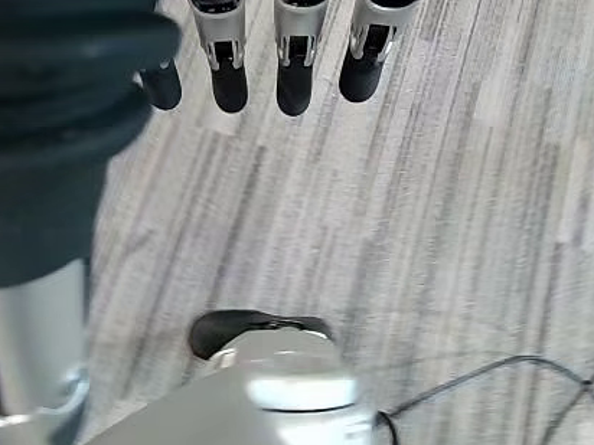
Question: How much distance separates the camera from the spot at (x=208, y=115), in cm? No need to be exact. Digits only.
Answer: 61

Question: I'd like to know the distance between the spot at (x=43, y=92) and the spot at (x=208, y=115). In cm, please. No need to be exact. Digits only.
Answer: 58

Question: Find the depth of the spot at (x=430, y=326). In cm, please. No need to be exact. Digits only.
Answer: 60

Question: distance camera the spot at (x=43, y=92)
In cm, please. No need to be exact. Digits only.
Answer: 5

Question: How much distance separates the camera from the spot at (x=342, y=405), in cm? No need to be exact. Digits only.
Answer: 28

Question: Looking at this photo, what's the depth of the spot at (x=46, y=223), in cm? No need to be exact. Digits only.
Answer: 6

Question: Tell me if the spot at (x=557, y=356) is beyond 30 centimeters from the camera. (yes/no)
Answer: Yes

